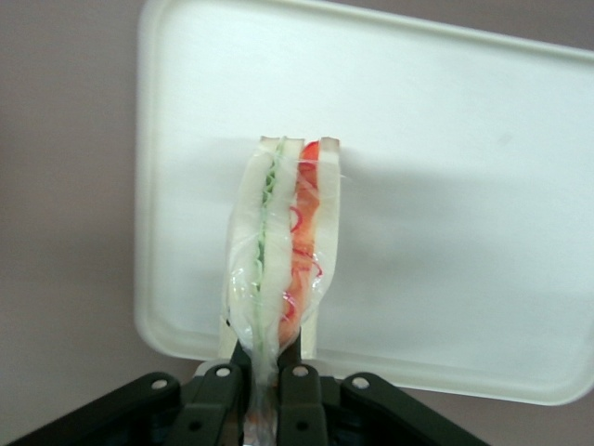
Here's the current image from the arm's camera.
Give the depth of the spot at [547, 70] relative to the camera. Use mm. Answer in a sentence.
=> The distance between the camera and the spot at [547, 70] comes out to 226 mm.
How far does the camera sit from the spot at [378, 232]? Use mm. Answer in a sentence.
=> From the viewpoint of this photo, the spot at [378, 232] is 263 mm away.
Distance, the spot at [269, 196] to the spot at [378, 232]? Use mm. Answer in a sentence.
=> A string stretched from the spot at [269, 196] to the spot at [378, 232] would measure 131 mm.
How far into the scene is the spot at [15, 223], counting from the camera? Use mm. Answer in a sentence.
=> Seen from the camera, the spot at [15, 223] lies at a depth of 269 mm.
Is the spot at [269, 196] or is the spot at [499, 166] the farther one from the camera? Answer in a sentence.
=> Ranking the spot at [269, 196] and the spot at [499, 166] by depth, the farther comes out as the spot at [499, 166].
